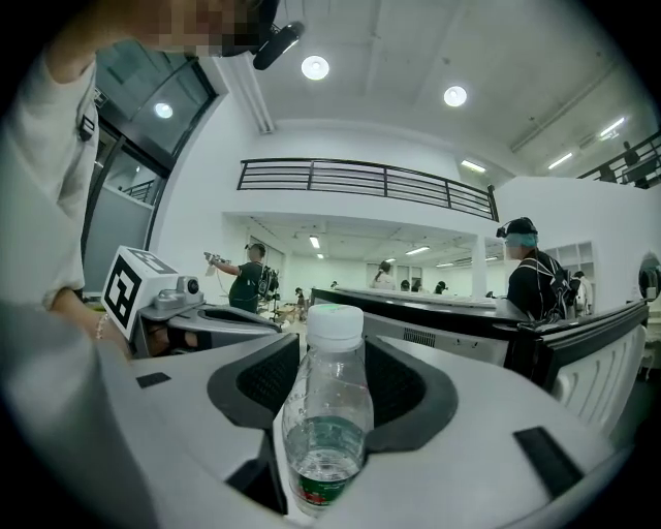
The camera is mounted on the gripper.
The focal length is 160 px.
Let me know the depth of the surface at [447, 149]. 304 cm
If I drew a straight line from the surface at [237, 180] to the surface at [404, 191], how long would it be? 356 cm
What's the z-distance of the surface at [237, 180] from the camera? 293 cm
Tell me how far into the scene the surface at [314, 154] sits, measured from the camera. 302 cm
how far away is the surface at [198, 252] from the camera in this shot 219 cm
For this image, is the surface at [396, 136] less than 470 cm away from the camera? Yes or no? Yes
